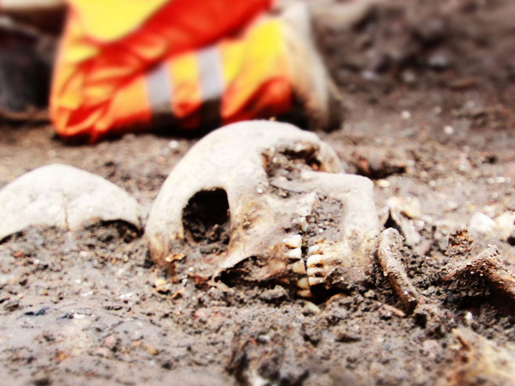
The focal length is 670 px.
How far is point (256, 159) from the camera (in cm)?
89.6
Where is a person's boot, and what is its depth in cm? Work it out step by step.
Pixel: (311, 72)
Endpoints: (291, 5), (327, 130)
Size in the image = √((327 − 291)² + (130 − 5)²) = 130 px
Real size ≈ 25.4 cm
Distance from the camera = focal length × real size ÷ size in the image = 670 × 25.4 ÷ 130 = 130.9 cm
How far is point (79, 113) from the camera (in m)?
1.345
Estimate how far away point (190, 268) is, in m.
0.891
